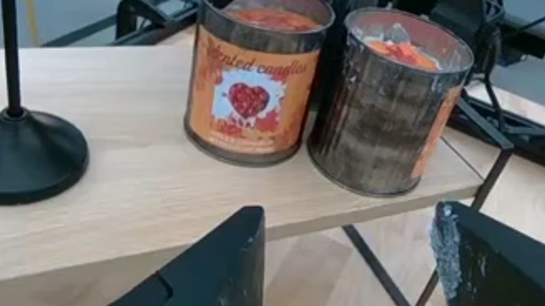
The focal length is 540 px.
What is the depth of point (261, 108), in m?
0.296
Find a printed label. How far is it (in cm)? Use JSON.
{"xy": [250, 88], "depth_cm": 28.9}
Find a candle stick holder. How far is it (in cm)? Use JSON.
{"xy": [17, 153], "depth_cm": 26.2}
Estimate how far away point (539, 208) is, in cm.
60.9
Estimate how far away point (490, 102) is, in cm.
75.6
